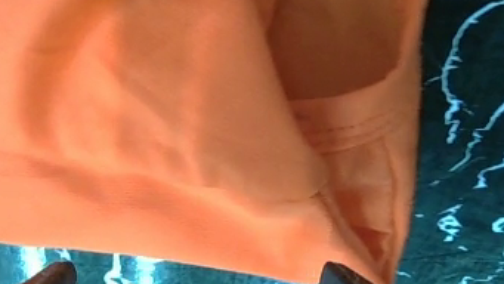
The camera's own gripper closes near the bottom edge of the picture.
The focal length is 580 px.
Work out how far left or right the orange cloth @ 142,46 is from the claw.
0.013 m to the left.

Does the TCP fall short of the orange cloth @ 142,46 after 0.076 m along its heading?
No.

